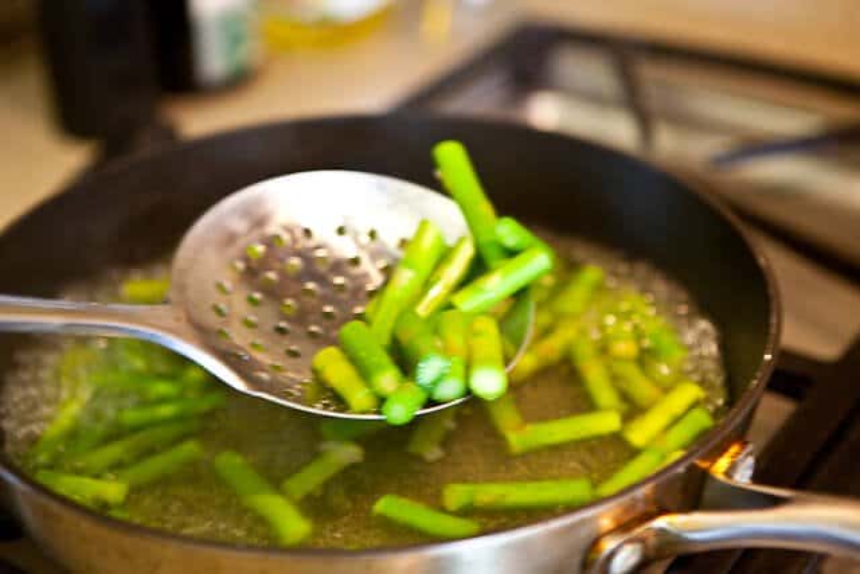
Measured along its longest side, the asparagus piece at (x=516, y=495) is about 47 millimeters.
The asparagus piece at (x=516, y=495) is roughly 8 millimeters across.
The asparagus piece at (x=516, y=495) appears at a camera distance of 490 millimeters.
